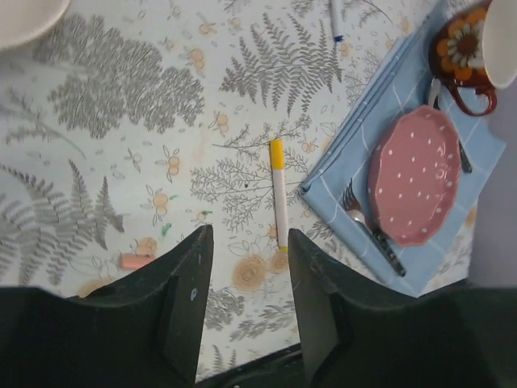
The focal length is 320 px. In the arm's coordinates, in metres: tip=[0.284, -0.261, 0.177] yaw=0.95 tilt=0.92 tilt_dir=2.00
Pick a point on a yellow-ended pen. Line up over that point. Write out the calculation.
Yellow-ended pen: at (277, 149)
Spot straight below the gripper: (155, 199)
Gap right in the image ≈ 0.122 m
Gap up in the image ≈ 0.044 m
Image right, in the arm's axes = (cos(yaw), sin(yaw)) = (cos(0.95), sin(0.95)) = (0.582, 0.813)
Image up, in the arm's axes = (-sin(yaw), cos(yaw)) = (-0.813, 0.582)
Move = gap right × image right + gap up × image up = 0.122 × (0.582, 0.813) + 0.044 × (-0.813, 0.582) = (0.035, 0.125) m
Goal = tip + move = (0.284, -0.261) + (0.035, 0.125) = (0.319, -0.136) m
Distance to move = √(0.035² + 0.125²) = 0.130 m
Already lined up (within 0.02 m)? 0.130 ≥ 0.02, so no
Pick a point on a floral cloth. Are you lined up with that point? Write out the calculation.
Floral cloth: at (142, 112)
Spot straight below the gripper: (155, 199)
Gap right in the image ≈ -0.009 m
Gap up in the image ≈ 0.073 m
Image right, in the arm's axes = (cos(yaw), sin(yaw)) = (cos(0.95), sin(0.95)) = (0.582, 0.813)
Image up, in the arm's axes = (-sin(yaw), cos(yaw)) = (-0.813, 0.582)
Move = gap right × image right + gap up × image up = -0.009 × (0.582, 0.813) + 0.073 × (-0.813, 0.582) = (-0.065, 0.035) m
Goal = tip + move = (0.284, -0.261) + (-0.065, 0.035) = (0.219, -0.226) m
Distance to move = √((-0.065)² + 0.035²) = 0.074 m
Lined up (within 0.02 m)? 0.074 ≥ 0.02, so no
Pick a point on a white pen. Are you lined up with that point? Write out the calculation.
White pen: at (336, 28)
Spot straight below the gripper: (155, 199)
Gap right in the image ≈ 0.199 m
Gap up in the image ≈ 0.179 m
Image right, in the arm's axes = (cos(yaw), sin(yaw)) = (cos(0.95), sin(0.95)) = (0.582, 0.813)
Image up, in the arm's axes = (-sin(yaw), cos(yaw)) = (-0.813, 0.582)
Move = gap right × image right + gap up × image up = 0.199 × (0.582, 0.813) + 0.179 × (-0.813, 0.582) = (-0.030, 0.266) m
Goal = tip + move = (0.284, -0.261) + (-0.030, 0.266) = (0.254, 0.005) m
Distance to move = √((-0.030)² + 0.266²) = 0.268 m
Lined up (within 0.02 m)? 0.268 ≥ 0.02, so no
